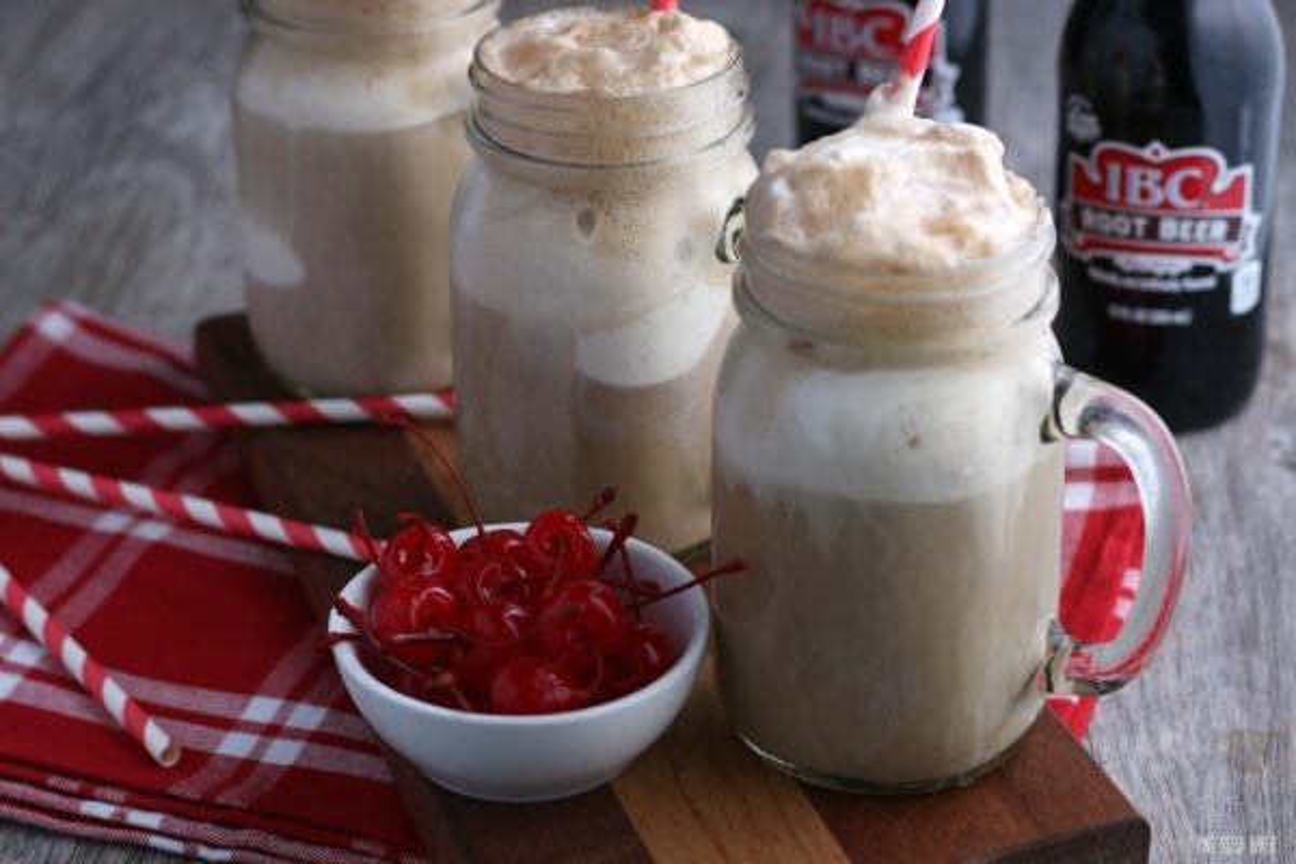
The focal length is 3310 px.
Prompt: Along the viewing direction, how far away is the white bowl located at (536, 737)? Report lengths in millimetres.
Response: About 757 mm from the camera.

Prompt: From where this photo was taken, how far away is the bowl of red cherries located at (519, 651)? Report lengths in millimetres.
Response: Depth: 765 mm.

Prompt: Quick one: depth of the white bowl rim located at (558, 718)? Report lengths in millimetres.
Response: The white bowl rim located at (558, 718) sits about 754 mm away.

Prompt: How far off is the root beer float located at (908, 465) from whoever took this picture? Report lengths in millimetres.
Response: The camera is 738 mm from the root beer float located at (908, 465).

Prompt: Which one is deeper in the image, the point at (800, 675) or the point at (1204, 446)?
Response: The point at (1204, 446) is further.

